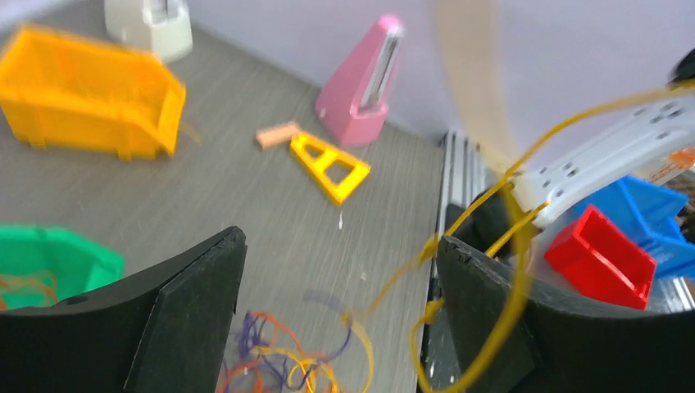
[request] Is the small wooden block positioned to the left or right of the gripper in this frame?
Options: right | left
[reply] left
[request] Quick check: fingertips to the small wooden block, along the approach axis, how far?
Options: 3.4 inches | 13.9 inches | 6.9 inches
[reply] 13.9 inches
